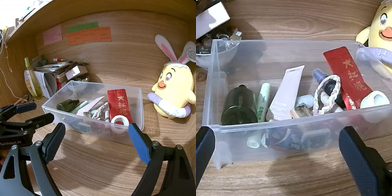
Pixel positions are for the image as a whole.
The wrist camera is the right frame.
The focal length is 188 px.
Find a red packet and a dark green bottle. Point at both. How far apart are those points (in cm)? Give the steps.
Red packet: pixel (349, 74), depth ≈ 26.9 cm
Dark green bottle: pixel (239, 106), depth ≈ 20.6 cm
Gap in the image plane ≈ 15.6 cm
Depth gap = 26.9 - 20.6 = 6.3 cm
Total distance = √(gap in the image plane² + depth gap²) = √(15.6² + 6.3²) = 16.8 cm
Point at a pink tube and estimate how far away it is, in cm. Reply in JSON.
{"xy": [288, 93], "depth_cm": 26.4}
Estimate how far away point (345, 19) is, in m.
0.402
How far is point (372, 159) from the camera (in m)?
0.077
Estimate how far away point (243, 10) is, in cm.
35.4
